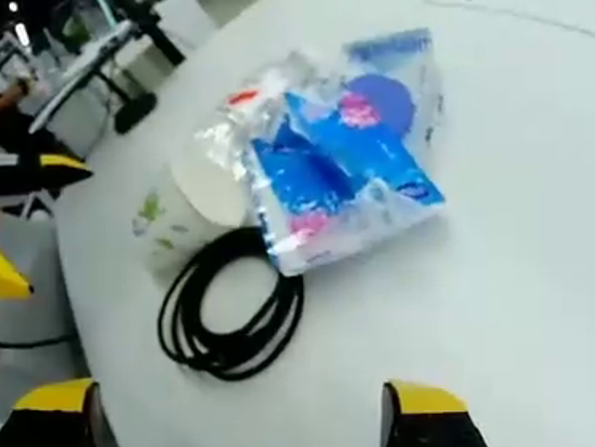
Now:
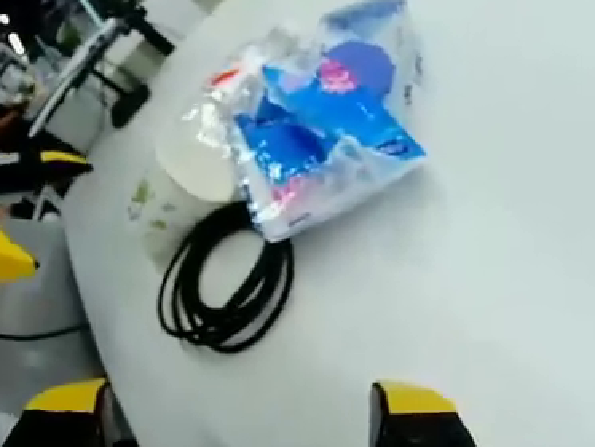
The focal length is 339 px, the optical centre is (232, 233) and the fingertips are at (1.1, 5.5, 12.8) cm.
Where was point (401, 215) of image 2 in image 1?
[417, 256]
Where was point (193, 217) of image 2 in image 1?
[202, 240]
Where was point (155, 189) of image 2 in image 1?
[165, 207]
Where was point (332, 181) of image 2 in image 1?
[355, 220]
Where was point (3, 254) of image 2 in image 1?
out of view
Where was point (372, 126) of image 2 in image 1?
[393, 166]
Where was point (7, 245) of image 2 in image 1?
out of view
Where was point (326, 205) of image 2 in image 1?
[346, 243]
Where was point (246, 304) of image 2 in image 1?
[252, 333]
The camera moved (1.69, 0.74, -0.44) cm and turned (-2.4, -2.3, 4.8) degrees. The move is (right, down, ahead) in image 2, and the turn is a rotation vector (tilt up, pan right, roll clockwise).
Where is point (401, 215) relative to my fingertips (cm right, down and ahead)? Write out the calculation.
Same point in image 1: (417, 256)
Lens distortion: too large to triangulate
Estimated depth ≈ 17.6 cm
Right of the camera ≈ 9.6 cm
Down from the camera ≈ -1.0 cm
From the fingertips = (right, down, depth) - fingertips = (9.6, -1.0, 17.6) - (1.1, 5.5, 12.8) = (8.5, -6.5, 4.8) cm
Between the fingers? no
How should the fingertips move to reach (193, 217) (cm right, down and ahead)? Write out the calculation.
Same point in image 1: (202, 240)
Lens distortion: small
Without the rotation = (202, 240) rotated by (2.4, 2.3, -4.8) degrees = (216, 228)
Parallax in x = 216 - 193 = 23 px
Pixels from centre = 216 - 232 = -16 px
Depth = (focal length × move right - pixels from centre × move ahead) / parallax = (339 × 1.69 - (-16) × (-0.44)) / 23 = (572.91 - 7.04) / 23 = 565.87 / 23 = 24.6 cm
Right of the camera = (x - centre x) × depth / focal length = (193 - 232) × 24.6 / 339 = -2.8 cm
Down from the camera = (y - centre y) × depth / focal length = (217 - 233) × 24.6 / 339 = -1.2 cm
From the fingertips = (right, down, depth) - fingertips = (-2.8, -1.2, 24.6) - (1.1, 5.5, 12.8) = (-3.9, -6.7, 11.8) cm
Between the fingers? no
